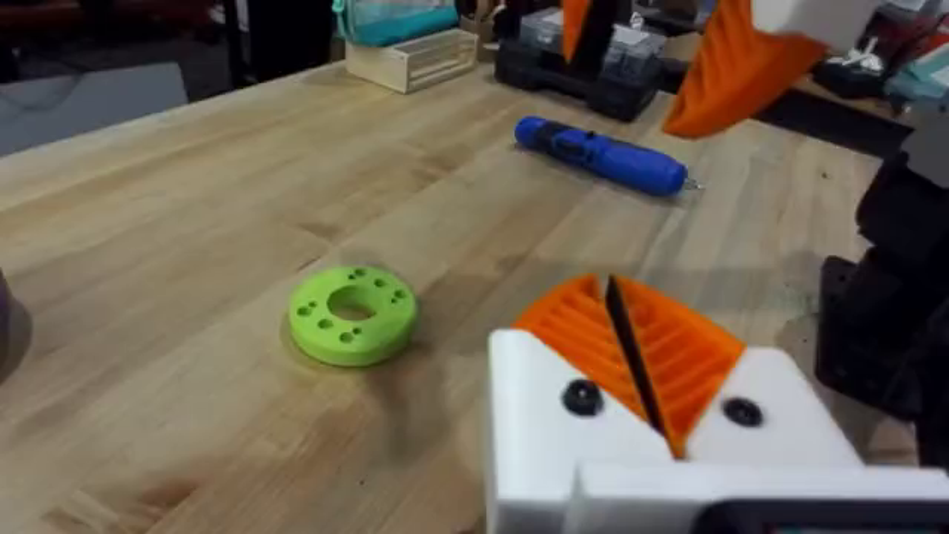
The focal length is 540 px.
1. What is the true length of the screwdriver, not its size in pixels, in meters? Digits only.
0.237
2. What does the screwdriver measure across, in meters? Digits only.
0.045
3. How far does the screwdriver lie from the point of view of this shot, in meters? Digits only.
0.605
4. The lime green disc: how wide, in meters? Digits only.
0.085
